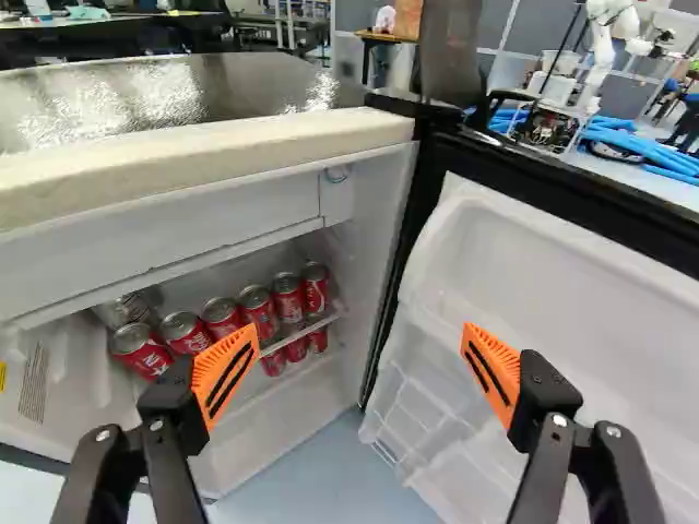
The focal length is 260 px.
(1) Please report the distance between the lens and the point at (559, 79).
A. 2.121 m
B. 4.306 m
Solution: A. 2.121 m
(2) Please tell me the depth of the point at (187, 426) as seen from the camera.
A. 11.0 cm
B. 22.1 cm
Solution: A. 11.0 cm
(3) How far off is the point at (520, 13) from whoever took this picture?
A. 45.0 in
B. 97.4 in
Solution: B. 97.4 in
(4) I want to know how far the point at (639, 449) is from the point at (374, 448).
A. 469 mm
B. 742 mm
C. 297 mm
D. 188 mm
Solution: B. 742 mm
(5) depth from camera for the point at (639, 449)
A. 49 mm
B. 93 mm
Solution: B. 93 mm
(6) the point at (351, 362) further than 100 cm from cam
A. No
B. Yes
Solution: A. No
